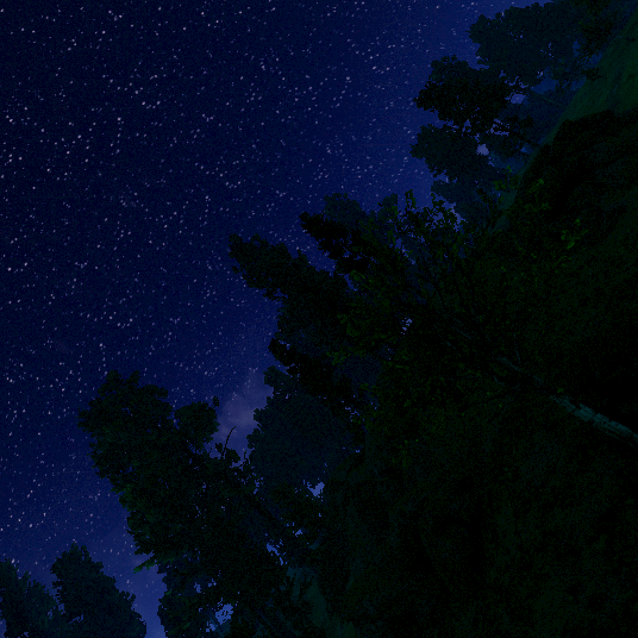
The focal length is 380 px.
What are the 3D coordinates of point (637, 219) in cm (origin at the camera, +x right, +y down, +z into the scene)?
(1607, -505, 1884)

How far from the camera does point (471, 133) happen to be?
51.6 m

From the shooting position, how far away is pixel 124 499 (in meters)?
73.7

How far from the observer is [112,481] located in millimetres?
76958

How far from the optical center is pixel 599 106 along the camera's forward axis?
163ft

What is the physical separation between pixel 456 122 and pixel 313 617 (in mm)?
86318

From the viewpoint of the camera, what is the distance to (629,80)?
145ft

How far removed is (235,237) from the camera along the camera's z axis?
70225 millimetres

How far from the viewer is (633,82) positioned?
4283cm

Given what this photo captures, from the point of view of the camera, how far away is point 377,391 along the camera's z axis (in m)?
9.65

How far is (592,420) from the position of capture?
32.6 feet

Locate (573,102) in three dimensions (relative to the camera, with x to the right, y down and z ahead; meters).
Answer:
(44.50, -37.93, 65.54)

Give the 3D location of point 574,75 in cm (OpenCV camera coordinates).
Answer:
(5263, -5029, 7712)
